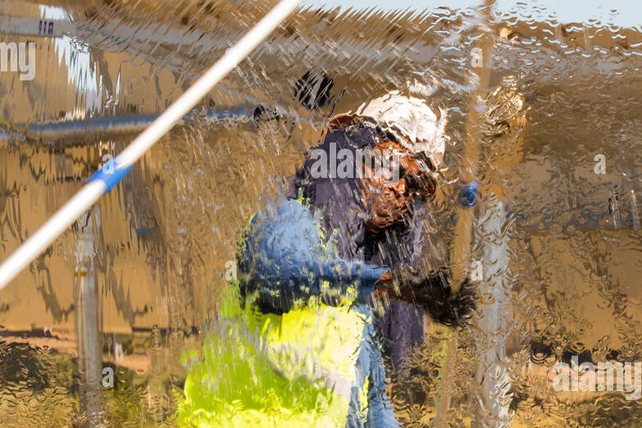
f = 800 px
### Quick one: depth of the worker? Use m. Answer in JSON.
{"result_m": 1.74}

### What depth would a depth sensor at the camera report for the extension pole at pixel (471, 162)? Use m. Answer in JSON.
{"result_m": 2.02}

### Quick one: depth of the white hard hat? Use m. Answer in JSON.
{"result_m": 2.00}

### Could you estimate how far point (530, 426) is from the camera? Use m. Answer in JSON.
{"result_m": 2.03}

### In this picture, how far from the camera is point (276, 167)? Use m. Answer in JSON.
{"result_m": 2.06}

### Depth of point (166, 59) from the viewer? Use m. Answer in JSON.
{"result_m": 2.12}

